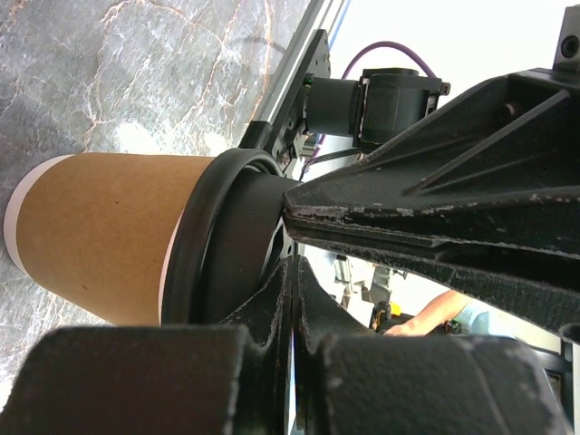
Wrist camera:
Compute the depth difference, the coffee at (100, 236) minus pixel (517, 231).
3.8 cm
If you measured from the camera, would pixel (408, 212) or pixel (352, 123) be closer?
pixel (408, 212)
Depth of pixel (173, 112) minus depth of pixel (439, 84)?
-11.2 cm
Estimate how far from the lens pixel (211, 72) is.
24.9 cm
